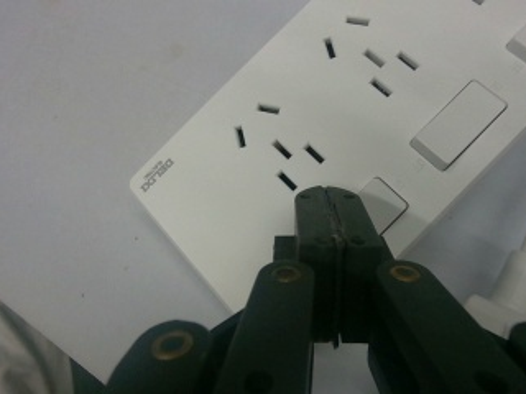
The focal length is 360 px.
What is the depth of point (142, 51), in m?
0.17
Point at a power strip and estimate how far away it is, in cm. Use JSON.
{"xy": [395, 89], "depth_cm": 11.9}
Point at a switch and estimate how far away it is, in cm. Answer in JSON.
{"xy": [474, 109], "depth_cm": 11.3}
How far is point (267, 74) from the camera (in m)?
0.13
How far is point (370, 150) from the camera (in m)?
0.12
